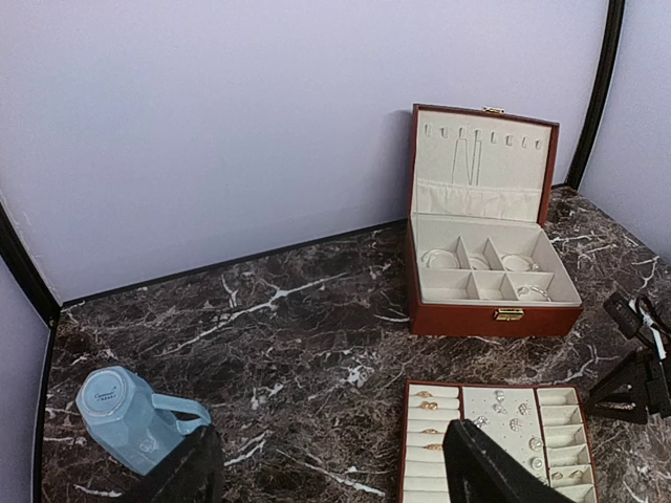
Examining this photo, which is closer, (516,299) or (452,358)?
(452,358)

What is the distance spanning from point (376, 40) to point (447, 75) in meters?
0.14

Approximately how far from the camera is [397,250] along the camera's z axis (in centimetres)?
56.4

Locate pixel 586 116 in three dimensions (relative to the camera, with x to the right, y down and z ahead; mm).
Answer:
(642, -336, 684)

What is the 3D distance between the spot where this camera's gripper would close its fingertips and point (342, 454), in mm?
271

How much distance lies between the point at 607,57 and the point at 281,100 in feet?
2.50

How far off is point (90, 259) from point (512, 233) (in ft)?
2.18

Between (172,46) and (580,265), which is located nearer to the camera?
(172,46)

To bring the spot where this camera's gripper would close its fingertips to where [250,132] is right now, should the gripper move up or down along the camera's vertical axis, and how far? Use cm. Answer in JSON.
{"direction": "up", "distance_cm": 21.8}

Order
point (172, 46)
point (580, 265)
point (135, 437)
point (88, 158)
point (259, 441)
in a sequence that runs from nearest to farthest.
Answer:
point (135, 437) < point (259, 441) < point (172, 46) < point (88, 158) < point (580, 265)

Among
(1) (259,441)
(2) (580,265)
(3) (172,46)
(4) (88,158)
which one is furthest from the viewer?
(2) (580,265)

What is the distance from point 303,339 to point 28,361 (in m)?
0.42

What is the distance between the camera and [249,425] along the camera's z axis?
0.34m

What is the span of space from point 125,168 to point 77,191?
82 mm

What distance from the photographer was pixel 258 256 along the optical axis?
1.836 feet

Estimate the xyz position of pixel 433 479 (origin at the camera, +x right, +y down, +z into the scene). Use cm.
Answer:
(9.8, 20.8, 27.5)

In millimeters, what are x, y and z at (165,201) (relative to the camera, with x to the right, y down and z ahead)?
(-230, -73, 475)

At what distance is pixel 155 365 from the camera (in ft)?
1.31

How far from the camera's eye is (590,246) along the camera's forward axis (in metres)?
0.56

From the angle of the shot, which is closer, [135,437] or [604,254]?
[135,437]

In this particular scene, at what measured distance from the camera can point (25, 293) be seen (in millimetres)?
430

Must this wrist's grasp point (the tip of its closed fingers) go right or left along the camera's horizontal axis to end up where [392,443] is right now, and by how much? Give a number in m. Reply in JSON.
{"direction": "right", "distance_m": 0.065}

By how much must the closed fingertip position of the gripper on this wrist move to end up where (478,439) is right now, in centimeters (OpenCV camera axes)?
(3.5, -0.8, -1.7)

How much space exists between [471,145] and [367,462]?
44.3cm

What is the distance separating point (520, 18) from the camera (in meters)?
0.47

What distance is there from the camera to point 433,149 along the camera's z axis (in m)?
0.50

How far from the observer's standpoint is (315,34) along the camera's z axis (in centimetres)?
40.8
